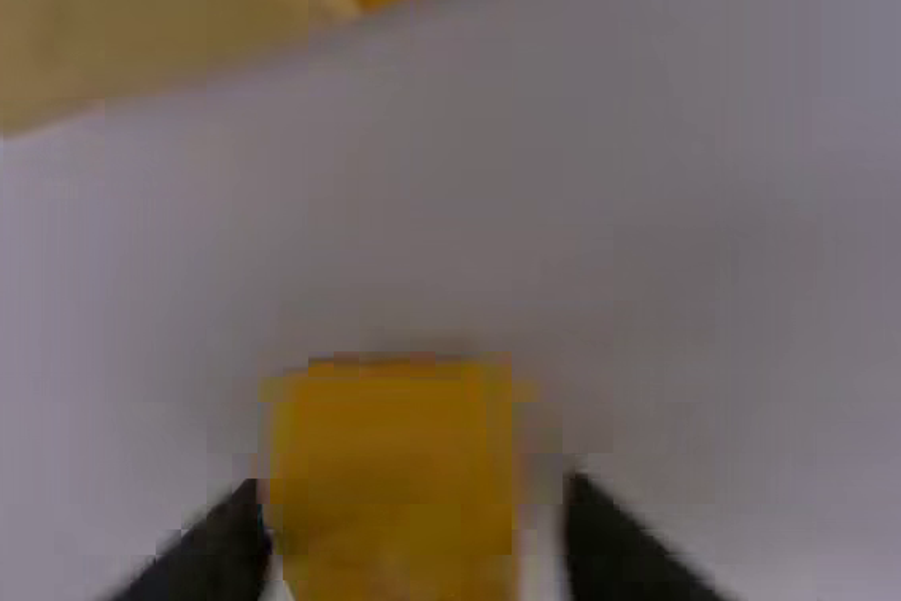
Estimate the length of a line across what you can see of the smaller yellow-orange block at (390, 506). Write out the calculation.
Physical span ≈ 3.0 cm
Opposite edges: (266, 506), (515, 506)
Span in the image = 515 − 266 = 249 px
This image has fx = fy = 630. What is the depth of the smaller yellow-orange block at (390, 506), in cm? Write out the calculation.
Depth = focal length × physical span ÷ span in the image = 630 × 3.0 ÷ 249 = 7.6 cm
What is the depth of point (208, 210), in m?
0.08
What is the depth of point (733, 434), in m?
0.09
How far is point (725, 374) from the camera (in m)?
0.09
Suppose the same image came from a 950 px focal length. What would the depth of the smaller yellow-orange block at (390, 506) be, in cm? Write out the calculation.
Depth = focal length × physical span ÷ span in the image = 950 × 3.0 ÷ 249 = 11.4 cm
